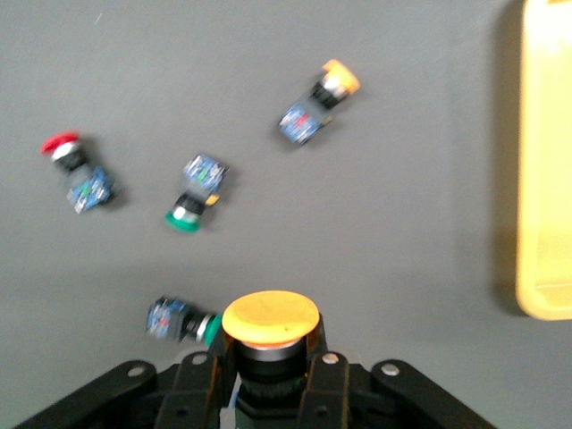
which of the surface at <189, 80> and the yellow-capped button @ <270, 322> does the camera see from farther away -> The surface at <189, 80>.
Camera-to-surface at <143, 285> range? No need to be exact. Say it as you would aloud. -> Forty centimetres.
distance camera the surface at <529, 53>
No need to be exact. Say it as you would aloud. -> Thirty centimetres.
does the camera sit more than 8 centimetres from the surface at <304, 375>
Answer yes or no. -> Yes.
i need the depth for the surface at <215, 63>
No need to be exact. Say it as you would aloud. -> Thirty-five centimetres.
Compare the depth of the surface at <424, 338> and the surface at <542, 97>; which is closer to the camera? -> The surface at <542, 97>.
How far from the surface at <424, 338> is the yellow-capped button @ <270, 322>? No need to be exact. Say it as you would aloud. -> Thirty-two centimetres.
